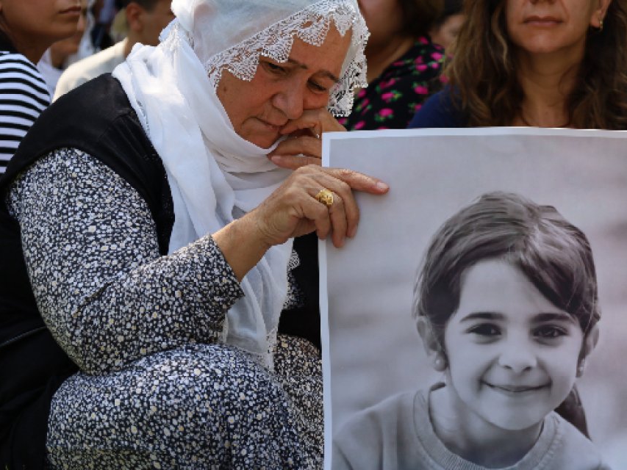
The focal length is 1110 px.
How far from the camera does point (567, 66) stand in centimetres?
339

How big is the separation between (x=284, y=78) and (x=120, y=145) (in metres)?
0.38

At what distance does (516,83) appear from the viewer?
344 cm

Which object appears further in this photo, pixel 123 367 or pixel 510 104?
pixel 510 104

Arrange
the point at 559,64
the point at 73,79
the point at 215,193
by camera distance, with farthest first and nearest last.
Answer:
the point at 73,79 → the point at 559,64 → the point at 215,193

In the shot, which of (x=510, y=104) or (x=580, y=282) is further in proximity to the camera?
(x=510, y=104)

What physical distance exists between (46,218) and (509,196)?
887mm

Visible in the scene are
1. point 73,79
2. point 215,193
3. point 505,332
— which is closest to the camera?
point 505,332

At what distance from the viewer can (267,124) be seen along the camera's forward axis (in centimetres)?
246

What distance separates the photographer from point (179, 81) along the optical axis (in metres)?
2.42

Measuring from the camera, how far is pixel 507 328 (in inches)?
79.4

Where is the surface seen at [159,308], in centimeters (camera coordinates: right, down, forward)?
(-28, 14, 206)

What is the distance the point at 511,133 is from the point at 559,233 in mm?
206

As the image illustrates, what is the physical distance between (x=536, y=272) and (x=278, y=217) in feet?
1.60

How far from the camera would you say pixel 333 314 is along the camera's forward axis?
2059 millimetres

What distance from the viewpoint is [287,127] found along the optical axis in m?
2.48

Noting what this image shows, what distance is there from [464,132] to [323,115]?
54 cm

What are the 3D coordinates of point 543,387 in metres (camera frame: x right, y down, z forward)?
(0.42, 0.28, 2.02)

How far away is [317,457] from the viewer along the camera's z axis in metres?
2.21

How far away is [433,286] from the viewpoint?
6.72ft

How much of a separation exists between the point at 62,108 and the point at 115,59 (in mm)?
2559

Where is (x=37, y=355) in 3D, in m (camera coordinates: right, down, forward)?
(-0.56, 0.24, 2.26)

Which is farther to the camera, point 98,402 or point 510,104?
point 510,104
